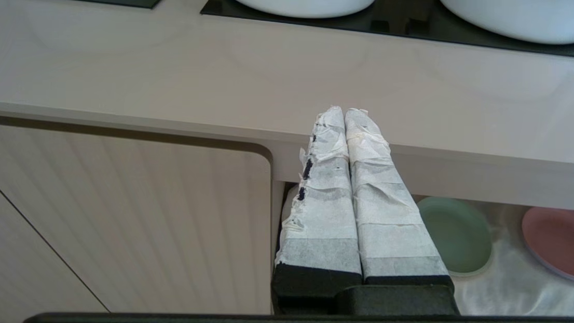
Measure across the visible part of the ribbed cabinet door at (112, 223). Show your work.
Actual size: about 40.3 cm
Edge pixels: (24, 215), (269, 238)
Size in the image = sqrt((269 - 24)^2 + (238 - 215)^2) = 246 px
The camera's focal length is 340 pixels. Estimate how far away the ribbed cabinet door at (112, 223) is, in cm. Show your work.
Distance = focal length * actual size / size in the image = 340 * 40.3 / 246 = 55.7 cm
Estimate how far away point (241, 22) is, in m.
0.57
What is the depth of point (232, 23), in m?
0.56
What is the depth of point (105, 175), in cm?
45.7
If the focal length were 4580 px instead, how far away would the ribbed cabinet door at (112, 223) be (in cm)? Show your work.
Distance = focal length * actual size / size in the image = 4580 * 40.3 / 246 = 750.3 cm
